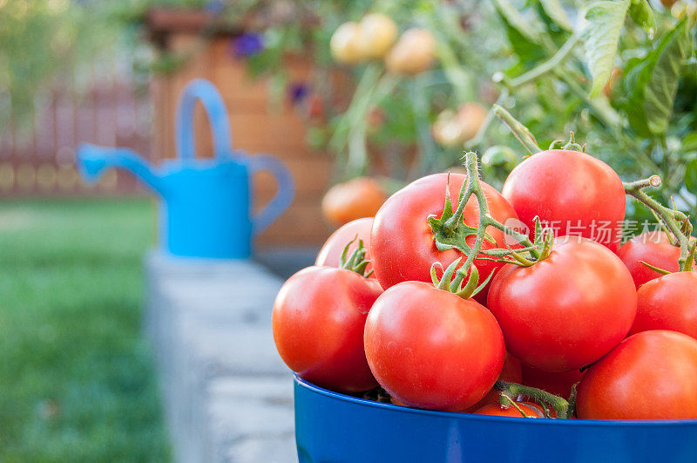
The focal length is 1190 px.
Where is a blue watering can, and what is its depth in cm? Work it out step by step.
Location: (201, 184)
Edges: (83, 144), (267, 226)
Apparent span = √((267 - 83)² + (226 - 144)²) = 201 px
Actual span ≈ 30.7 cm
Depth = focal length × actual span / apparent span = 1190 × 30.7 / 201 = 181.8 cm
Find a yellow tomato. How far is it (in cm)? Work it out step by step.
Location: (412, 52)
Edges: (389, 71), (432, 36)
Apparent span = √((432 - 389)² + (71 - 36)²) = 55 px
Actual span ≈ 6.2 cm
Depth = focal length × actual span / apparent span = 1190 × 6.2 / 55 = 134.1 cm
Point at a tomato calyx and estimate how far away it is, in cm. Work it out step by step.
Location: (462, 231)
Edges: (444, 205), (539, 260)
Apparent span = √((539 - 444)² + (260 - 205)²) = 110 px
Actual span ≈ 5.9 cm
Depth = focal length × actual span / apparent span = 1190 × 5.9 / 110 = 63.8 cm
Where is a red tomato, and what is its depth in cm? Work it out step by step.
Location: (564, 306)
Edges: (501, 329), (633, 282)
Apparent span = √((633 - 501)² + (329 - 282)²) = 140 px
Actual span ≈ 7.5 cm
Depth = focal length × actual span / apparent span = 1190 × 7.5 / 140 = 63.8 cm
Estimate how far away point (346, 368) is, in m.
0.67
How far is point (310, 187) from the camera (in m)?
2.08
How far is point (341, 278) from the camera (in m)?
0.68
